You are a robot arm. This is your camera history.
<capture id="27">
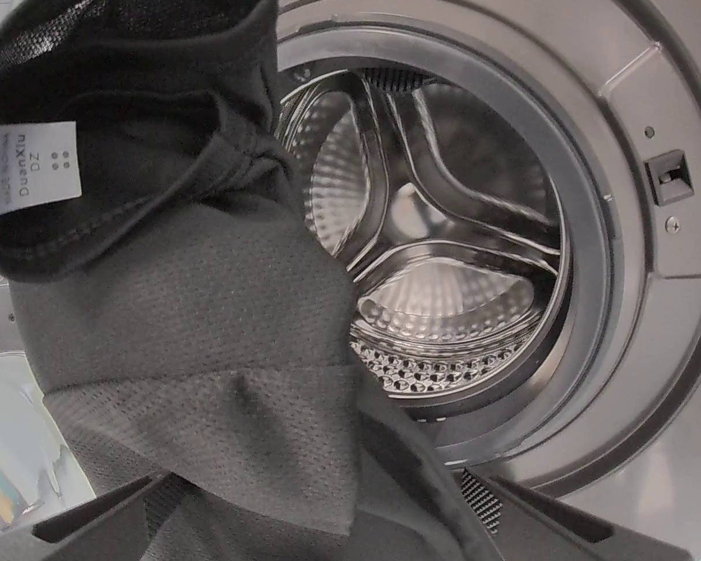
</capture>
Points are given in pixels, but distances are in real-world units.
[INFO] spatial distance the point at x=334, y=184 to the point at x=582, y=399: 432 millimeters
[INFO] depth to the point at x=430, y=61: 118 millimeters
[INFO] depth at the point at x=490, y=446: 186 millimeters
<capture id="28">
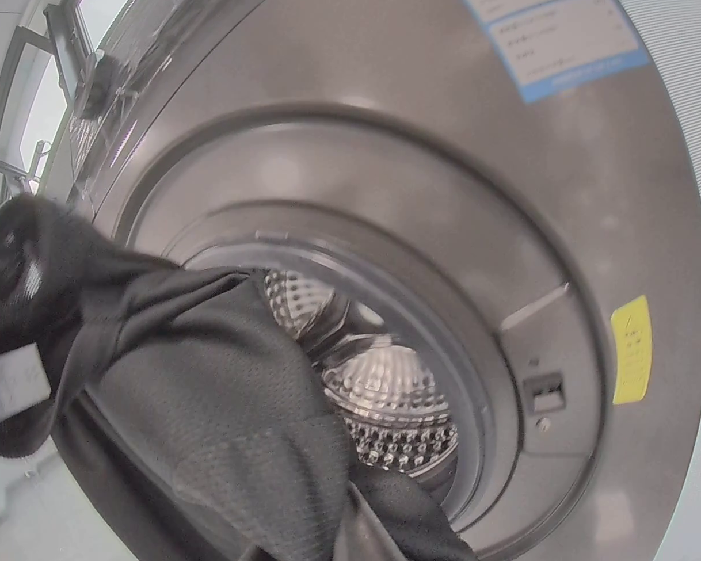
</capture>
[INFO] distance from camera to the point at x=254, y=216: 177 millimeters
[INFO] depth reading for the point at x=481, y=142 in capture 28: 120 millimeters
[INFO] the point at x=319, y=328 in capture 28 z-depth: 537 millimeters
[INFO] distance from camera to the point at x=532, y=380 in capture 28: 144 millimeters
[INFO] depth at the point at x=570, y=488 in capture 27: 167 millimeters
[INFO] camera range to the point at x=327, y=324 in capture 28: 528 millimeters
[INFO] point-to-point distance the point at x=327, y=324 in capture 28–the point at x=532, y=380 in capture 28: 409 millimeters
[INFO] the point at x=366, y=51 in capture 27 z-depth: 124 millimeters
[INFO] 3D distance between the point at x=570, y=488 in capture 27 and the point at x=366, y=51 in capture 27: 309 millimeters
